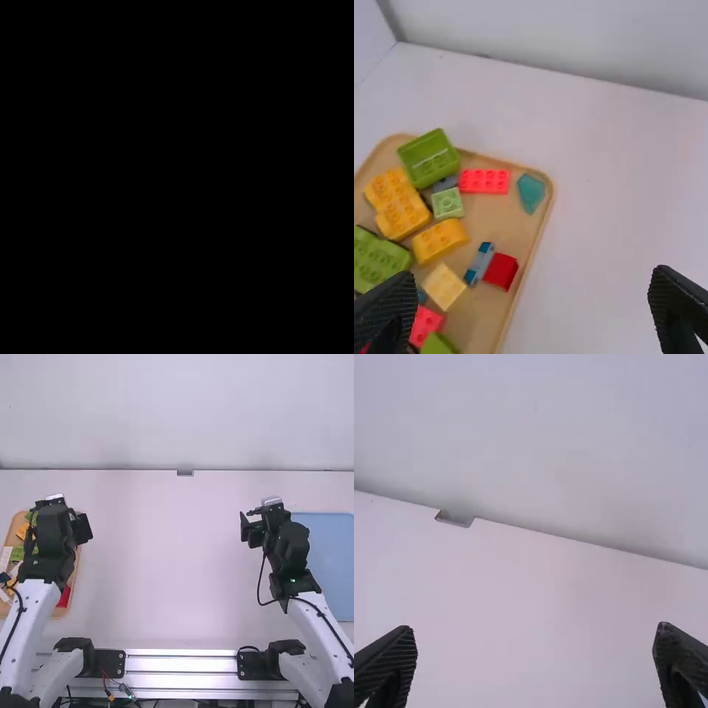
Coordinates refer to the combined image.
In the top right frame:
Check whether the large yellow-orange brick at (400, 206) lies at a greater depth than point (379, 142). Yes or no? No.
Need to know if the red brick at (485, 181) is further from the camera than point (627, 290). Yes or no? Yes.
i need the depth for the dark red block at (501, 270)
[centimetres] Approximately 29.7 cm.
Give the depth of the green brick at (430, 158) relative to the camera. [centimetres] Approximately 38.6 cm.
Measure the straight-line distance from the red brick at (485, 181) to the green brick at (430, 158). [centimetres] Approximately 8.2 cm.
